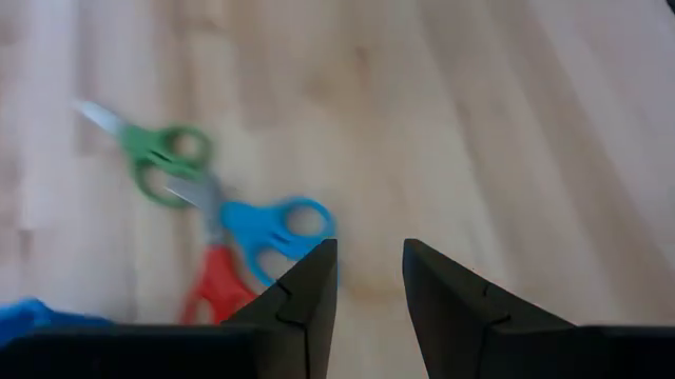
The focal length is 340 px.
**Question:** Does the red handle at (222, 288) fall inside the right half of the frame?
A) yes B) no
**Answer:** B)

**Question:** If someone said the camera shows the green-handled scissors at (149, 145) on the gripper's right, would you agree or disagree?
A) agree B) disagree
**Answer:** B)

